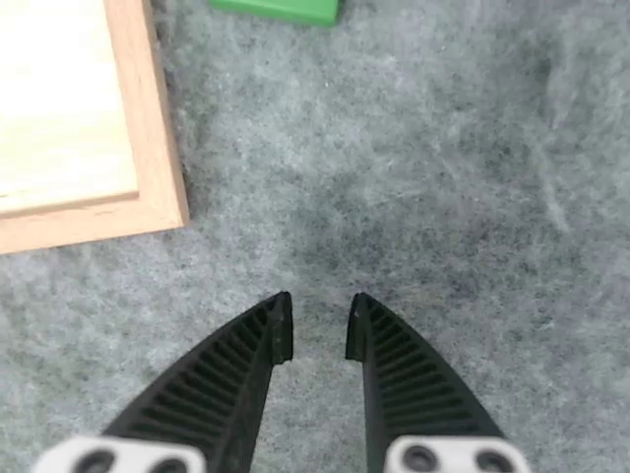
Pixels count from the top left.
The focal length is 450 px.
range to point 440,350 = 14.4 cm.
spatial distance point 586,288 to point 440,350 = 5.0 cm.
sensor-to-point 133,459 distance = 7.0 cm.
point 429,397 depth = 8.9 cm.
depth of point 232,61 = 13.4 cm.
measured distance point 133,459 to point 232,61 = 10.7 cm.
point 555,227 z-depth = 14.0 cm.
